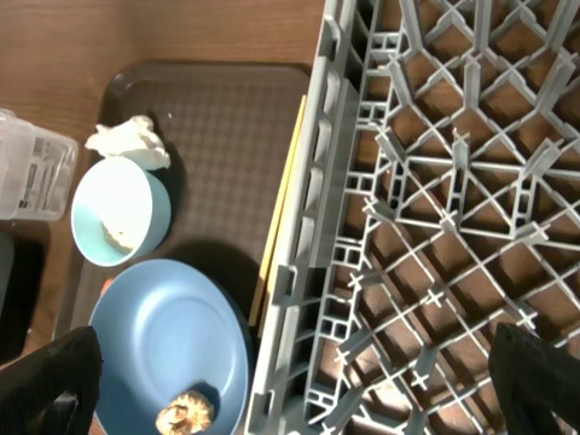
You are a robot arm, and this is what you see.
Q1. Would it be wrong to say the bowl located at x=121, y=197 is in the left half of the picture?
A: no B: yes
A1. A

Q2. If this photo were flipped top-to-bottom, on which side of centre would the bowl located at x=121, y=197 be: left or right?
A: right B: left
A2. B

